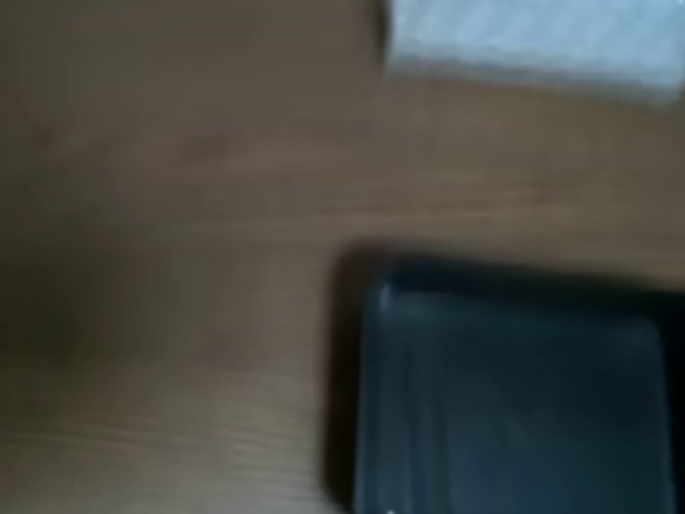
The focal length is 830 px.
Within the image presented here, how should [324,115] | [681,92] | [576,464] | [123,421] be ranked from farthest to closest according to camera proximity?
[681,92]
[324,115]
[576,464]
[123,421]

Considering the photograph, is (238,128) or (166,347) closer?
(166,347)

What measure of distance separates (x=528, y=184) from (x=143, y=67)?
22.2 centimetres

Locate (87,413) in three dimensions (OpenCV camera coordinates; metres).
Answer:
(-0.115, 0.071, 0.371)

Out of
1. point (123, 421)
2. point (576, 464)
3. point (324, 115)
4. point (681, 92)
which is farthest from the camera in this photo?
point (681, 92)

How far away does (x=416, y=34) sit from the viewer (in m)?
0.443

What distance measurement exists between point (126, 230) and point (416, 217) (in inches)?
5.99

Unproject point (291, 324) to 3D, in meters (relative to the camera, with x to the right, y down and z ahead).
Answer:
(-0.026, 0.033, 0.408)

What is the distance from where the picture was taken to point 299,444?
0.391m

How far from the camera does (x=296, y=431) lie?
1.288 ft

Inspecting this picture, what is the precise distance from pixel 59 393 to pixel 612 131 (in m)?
0.343

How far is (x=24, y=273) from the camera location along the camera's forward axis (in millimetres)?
382

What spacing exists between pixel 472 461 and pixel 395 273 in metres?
0.097

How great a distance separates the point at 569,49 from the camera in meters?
0.452

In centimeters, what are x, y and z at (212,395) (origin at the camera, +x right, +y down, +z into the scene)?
(-6.1, 6.5, 38.8)

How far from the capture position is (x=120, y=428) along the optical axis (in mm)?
373

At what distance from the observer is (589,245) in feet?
1.531

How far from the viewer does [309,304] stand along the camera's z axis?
41.4 cm

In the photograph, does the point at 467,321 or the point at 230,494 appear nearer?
the point at 230,494

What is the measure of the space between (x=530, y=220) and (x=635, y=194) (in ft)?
0.235

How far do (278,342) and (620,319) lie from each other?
0.182m

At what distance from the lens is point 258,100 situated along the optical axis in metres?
0.442
